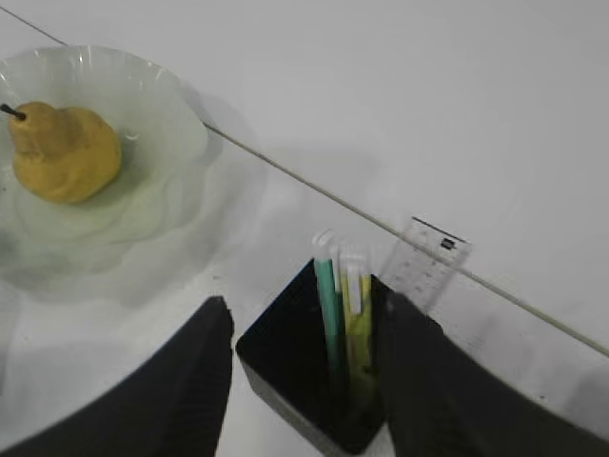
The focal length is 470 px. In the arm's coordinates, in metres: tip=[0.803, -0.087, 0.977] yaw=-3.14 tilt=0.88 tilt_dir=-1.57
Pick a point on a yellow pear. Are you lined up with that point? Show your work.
Yellow pear: pixel (66, 149)
Going straight down, the gripper lands at: (296, 380)
Gap right in the image ≈ -0.160 m
Gap up in the image ≈ 0.153 m
Image right, in the arm's axes = (cos(yaw), sin(yaw)) = (cos(-3.14), sin(-3.14)) = (-1.000, -0.002)
Image up, in the arm's axes = (-sin(yaw), cos(yaw)) = (0.002, -1.000)
Move = gap right × image right + gap up × image up = -0.160 × (-1.000, -0.002) + 0.153 × (0.002, -1.000) = (0.160, -0.153) m
Target = tip + move = (0.803, -0.087) + (0.160, -0.153) = (0.963, -0.240) m
Distance to move = √(0.160² + (-0.153)²) = 0.221 m
Lined up (within 0.02 m)? 0.221 ≥ 0.02, so no
